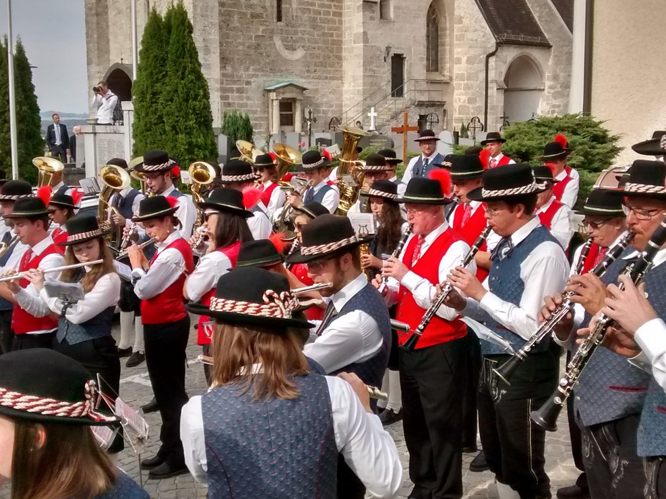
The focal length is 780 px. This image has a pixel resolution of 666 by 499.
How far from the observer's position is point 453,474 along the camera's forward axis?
506cm

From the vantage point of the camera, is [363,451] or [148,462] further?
[148,462]

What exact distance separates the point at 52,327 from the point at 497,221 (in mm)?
3577

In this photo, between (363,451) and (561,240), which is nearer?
(363,451)

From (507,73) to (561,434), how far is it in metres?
34.9

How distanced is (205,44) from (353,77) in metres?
7.48

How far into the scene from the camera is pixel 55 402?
2.34m

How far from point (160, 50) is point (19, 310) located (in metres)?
16.5

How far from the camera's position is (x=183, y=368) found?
6194mm

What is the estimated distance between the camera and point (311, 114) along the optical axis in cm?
3450

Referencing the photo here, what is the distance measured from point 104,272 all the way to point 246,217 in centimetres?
120

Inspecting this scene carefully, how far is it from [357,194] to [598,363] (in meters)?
6.16

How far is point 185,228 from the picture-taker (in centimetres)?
906

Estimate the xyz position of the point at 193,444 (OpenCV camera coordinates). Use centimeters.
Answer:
(-50, 70, 279)

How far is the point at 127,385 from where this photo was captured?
8340 millimetres

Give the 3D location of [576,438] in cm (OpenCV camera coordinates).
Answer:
(167, 130, 541)

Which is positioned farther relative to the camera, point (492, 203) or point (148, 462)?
point (148, 462)

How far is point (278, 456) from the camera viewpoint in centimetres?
278

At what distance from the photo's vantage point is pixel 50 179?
1014 centimetres

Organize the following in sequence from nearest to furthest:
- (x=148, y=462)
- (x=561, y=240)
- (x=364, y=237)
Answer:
(x=364, y=237) → (x=148, y=462) → (x=561, y=240)

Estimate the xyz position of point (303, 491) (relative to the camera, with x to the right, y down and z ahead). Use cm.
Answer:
(-11, 88, 283)

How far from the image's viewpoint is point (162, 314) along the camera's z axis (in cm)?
608

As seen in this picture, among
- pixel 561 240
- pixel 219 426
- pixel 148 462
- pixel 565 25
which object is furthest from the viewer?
pixel 565 25
